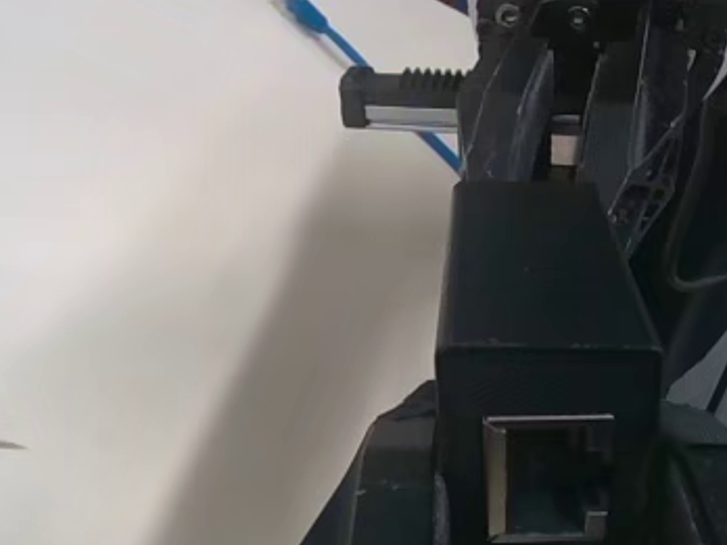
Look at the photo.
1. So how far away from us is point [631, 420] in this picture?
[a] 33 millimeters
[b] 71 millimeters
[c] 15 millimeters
b
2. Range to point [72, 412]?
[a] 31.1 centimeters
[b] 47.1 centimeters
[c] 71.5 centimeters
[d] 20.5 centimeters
d
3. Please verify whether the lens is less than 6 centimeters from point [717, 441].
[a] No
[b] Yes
a
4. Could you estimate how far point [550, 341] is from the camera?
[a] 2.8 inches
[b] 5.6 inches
a
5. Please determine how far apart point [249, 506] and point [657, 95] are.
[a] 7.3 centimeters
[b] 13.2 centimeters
b
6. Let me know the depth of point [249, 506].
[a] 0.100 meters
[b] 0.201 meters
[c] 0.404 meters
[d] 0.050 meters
b
